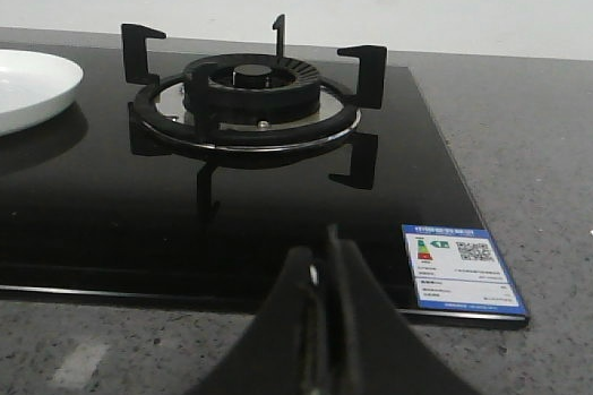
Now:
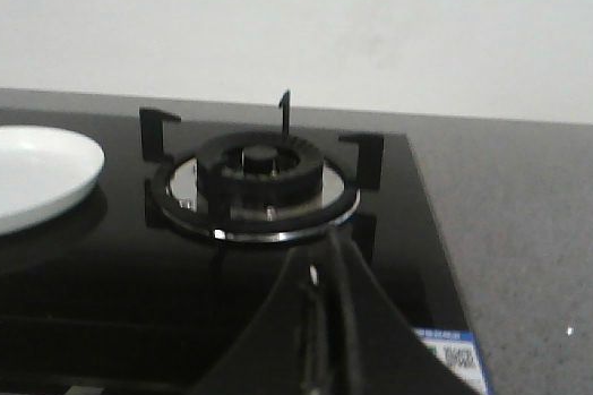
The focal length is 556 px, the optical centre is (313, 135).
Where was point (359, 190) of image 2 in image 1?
[359, 109]
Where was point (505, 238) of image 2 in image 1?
[517, 153]
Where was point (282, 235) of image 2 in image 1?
[277, 148]
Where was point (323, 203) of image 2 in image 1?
[320, 119]
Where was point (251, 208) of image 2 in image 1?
[243, 123]
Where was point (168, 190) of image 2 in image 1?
[153, 107]
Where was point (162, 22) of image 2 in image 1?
out of view
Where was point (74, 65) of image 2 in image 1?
[55, 2]
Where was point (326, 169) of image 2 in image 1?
[323, 92]
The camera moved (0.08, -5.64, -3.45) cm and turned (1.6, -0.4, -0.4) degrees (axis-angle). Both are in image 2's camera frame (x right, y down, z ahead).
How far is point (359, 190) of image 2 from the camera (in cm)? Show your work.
Match in image 1: (359, 109)
Lens distortion: small
With the camera's turn undone = (359, 109) rotated by (-1.6, 0.4, 0.4) degrees = (363, 125)
Shift in y = 125 - 190 = -65 px
Pixels from centre = 125 - 135 = -10 px
Depth = (focal length * move down - pixels from centre * move ahead) / shift = (556 * (-5.64) - (-10) * (-3.45)) / (-65) = (-3135.84 - 34.5) / (-65) = -3170.34 / (-65) = 48.8 cm
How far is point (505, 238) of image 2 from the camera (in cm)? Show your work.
Match in image 1: (517, 153)
Lens distortion: small
With the camera's turn undone = (517, 153) rotated by (-1.6, 0.4, 0.4) degrees = (522, 170)
Shift in y = 170 - 238 = -68 px
Pixels from centre = 170 - 135 = 35 px
Depth = (focal length * move down - pixels from centre * move ahead) / shift = (556 * (-5.64) - 35 * (-3.45)) / (-68) = (-3135.84 - (-120.75)) / (-68) = -3015.09 / (-68) = 44.3 cm
